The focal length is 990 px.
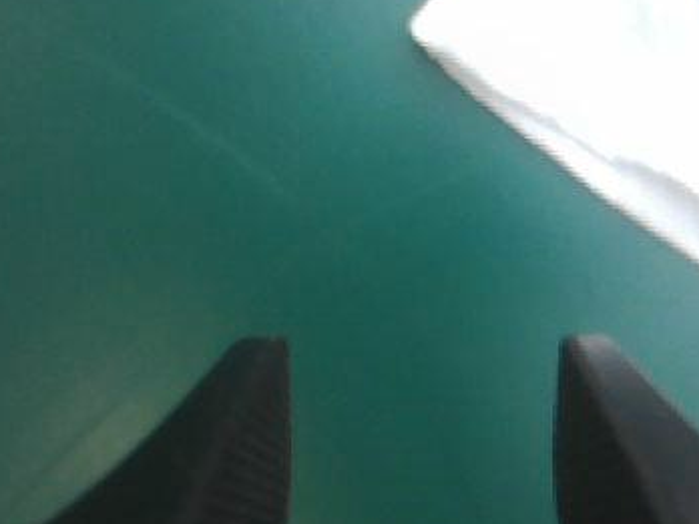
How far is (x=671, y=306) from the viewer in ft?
0.791

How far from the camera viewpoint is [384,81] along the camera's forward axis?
242 millimetres

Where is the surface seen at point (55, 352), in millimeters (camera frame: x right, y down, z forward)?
(-74, 22, 263)

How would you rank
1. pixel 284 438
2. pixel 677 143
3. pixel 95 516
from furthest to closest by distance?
pixel 677 143
pixel 284 438
pixel 95 516

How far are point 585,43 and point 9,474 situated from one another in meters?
0.181

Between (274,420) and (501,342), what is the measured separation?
0.473ft

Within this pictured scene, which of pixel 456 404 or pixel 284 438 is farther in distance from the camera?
pixel 456 404

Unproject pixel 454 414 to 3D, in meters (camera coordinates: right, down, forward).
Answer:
(0.026, 0.038, 0.252)

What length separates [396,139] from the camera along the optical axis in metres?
0.244

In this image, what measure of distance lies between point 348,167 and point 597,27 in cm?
7.0

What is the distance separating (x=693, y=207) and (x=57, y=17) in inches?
6.48

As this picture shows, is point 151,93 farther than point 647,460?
Yes

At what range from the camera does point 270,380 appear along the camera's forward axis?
4.28 inches

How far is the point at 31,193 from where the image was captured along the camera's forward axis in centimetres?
25.8

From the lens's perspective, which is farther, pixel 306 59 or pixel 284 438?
pixel 306 59

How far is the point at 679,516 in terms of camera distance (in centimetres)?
8.0

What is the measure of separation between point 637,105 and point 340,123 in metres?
0.073

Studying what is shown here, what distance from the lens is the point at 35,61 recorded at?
0.254 meters

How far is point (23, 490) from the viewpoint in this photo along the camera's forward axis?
269 millimetres

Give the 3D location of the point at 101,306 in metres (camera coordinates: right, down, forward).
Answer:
(-0.062, 0.011, 0.260)

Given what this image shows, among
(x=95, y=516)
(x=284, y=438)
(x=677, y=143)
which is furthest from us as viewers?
(x=677, y=143)

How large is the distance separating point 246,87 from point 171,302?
0.057m

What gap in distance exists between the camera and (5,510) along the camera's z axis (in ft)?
0.887
